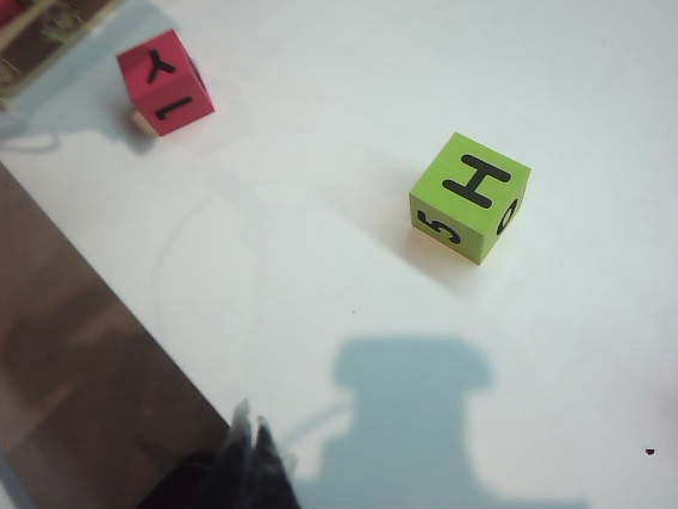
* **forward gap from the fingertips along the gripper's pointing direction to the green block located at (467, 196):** 221 mm
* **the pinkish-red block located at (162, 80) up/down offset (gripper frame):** 37 mm down
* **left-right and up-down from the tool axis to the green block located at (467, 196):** 101 mm right and 69 mm down
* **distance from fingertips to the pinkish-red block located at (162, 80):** 356 mm
